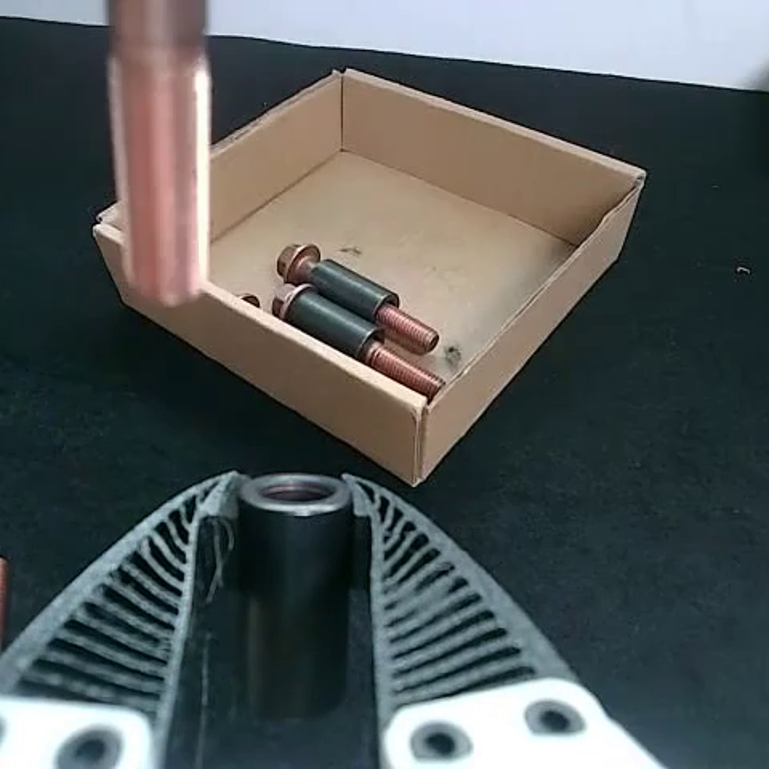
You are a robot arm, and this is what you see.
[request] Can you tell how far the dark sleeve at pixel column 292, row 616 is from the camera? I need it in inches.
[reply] 4.6 in
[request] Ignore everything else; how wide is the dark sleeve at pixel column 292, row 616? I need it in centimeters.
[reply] 1.7 cm
